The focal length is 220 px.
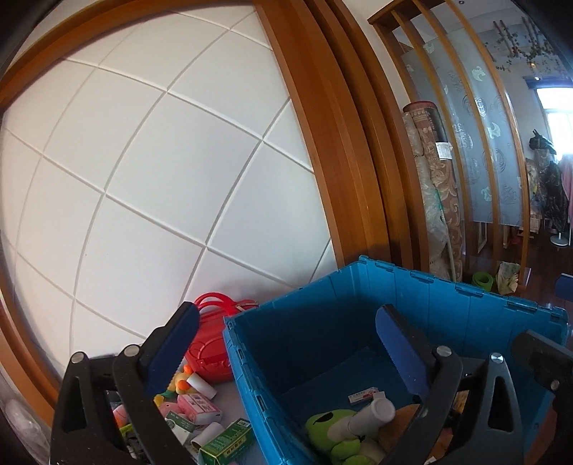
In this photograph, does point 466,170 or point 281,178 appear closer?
point 281,178

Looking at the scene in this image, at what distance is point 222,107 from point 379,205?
647mm

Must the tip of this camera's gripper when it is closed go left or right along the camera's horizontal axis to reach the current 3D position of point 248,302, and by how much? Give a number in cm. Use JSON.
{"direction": "left", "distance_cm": 12.1}

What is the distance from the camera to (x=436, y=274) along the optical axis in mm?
857

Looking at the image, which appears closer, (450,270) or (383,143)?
(383,143)

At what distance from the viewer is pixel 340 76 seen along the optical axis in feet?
1.990

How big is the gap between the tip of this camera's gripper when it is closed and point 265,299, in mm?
685

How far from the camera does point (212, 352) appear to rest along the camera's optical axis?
57.9 centimetres

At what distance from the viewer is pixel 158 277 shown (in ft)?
2.116

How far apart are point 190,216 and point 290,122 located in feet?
1.605

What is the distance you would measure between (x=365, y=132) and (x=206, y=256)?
70.0 cm

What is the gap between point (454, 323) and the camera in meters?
0.315

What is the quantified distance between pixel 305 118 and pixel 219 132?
11.42 inches

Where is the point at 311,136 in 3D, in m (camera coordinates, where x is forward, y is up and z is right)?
(0.649, 0.342, 0.081)

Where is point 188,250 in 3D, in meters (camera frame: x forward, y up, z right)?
(0.674, -0.023, -0.320)

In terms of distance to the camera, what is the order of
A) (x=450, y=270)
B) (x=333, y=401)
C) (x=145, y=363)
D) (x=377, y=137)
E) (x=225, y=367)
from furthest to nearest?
1. (x=450, y=270)
2. (x=377, y=137)
3. (x=225, y=367)
4. (x=333, y=401)
5. (x=145, y=363)

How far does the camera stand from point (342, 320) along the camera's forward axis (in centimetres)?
57.4

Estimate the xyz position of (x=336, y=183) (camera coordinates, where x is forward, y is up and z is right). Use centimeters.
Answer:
(69.6, 19.7, 16.5)

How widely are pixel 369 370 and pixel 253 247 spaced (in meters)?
0.533

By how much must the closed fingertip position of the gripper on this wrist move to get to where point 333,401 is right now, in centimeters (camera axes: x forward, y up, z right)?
(28.6, -34.0, 11.1)

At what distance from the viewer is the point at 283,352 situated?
0.517 metres

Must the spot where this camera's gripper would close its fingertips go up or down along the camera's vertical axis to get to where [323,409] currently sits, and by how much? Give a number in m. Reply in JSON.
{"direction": "down", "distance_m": 0.348}

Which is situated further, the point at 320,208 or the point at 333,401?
the point at 320,208

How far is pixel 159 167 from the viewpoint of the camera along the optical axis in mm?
602

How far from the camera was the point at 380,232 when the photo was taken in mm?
729

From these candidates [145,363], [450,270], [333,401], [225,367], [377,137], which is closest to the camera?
[145,363]

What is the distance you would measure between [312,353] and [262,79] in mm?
944
